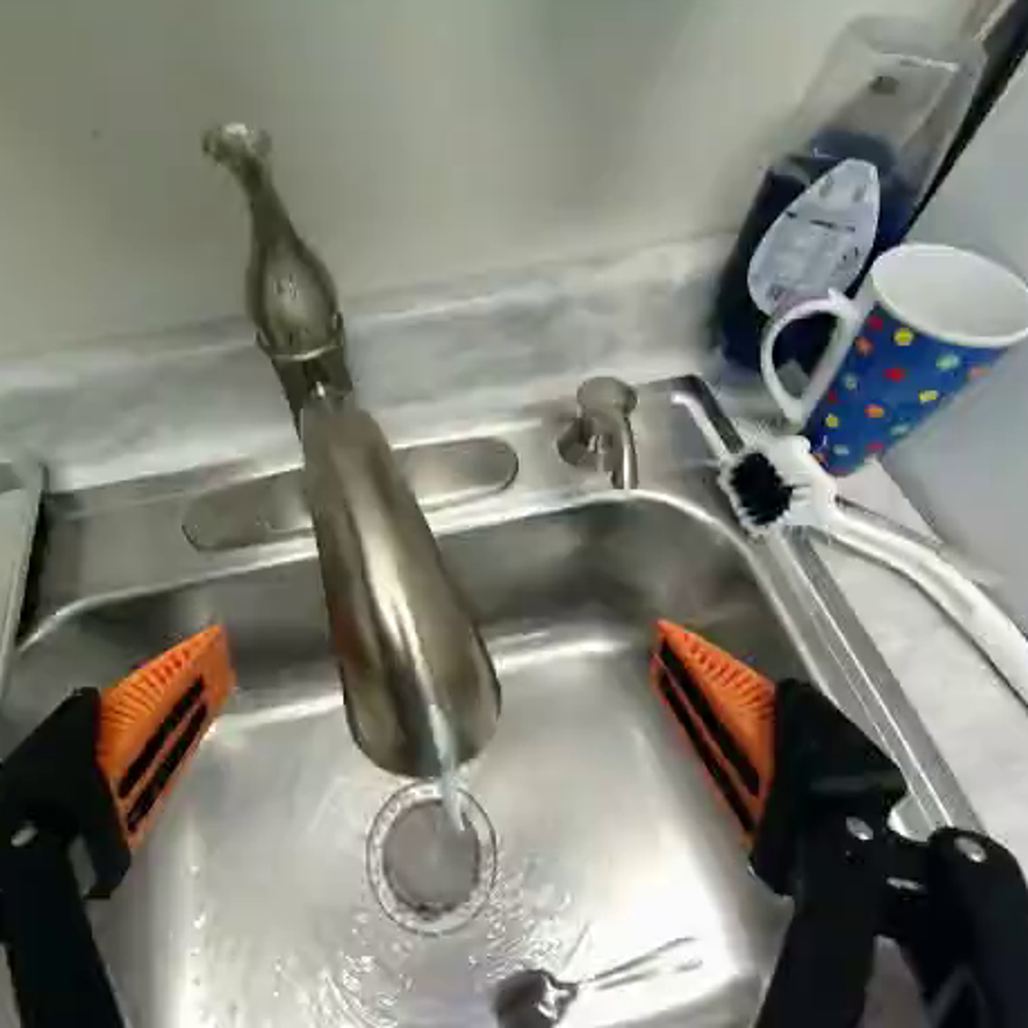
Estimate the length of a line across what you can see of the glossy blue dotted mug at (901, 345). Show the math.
Actual span ≈ 8.7 cm
Endpoints: (860, 289), (944, 402)
Apparent span = sqrt((944 - 860)^2 + (402 - 289)^2) = 141 px
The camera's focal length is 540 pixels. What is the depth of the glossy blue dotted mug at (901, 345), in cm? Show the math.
Depth = focal length * actual span / apparent span = 540 * 8.7 / 141 = 33.3 cm
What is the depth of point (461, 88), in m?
0.31
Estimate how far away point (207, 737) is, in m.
0.52
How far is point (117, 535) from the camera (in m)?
0.41
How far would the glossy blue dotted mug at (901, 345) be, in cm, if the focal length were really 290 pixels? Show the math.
Depth = focal length * actual span / apparent span = 290 * 8.7 / 141 = 17.9 cm
